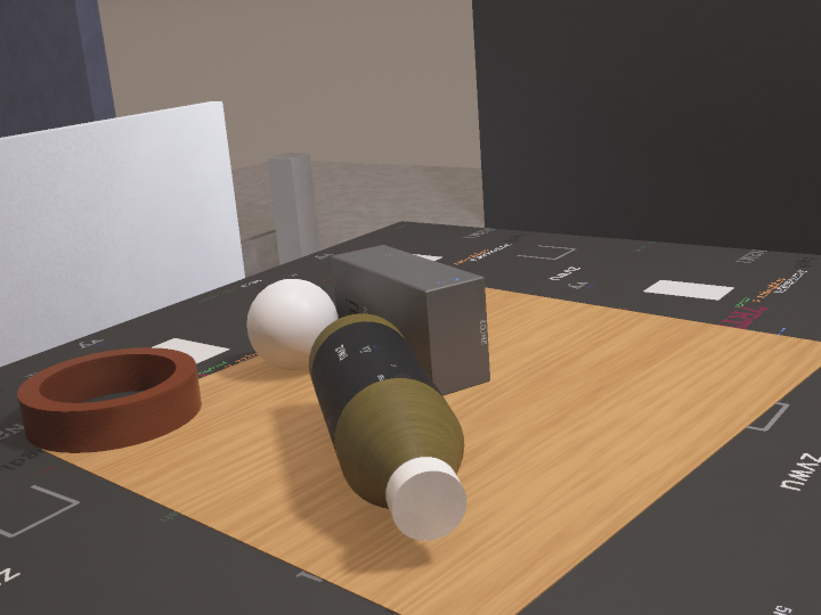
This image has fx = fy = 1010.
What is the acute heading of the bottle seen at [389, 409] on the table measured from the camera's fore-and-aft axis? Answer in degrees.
11 deg.
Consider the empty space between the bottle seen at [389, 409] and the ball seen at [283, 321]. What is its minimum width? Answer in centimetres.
5.5 cm.
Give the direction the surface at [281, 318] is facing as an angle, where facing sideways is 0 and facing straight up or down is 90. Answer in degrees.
26 deg.
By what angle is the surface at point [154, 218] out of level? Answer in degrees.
90 deg.
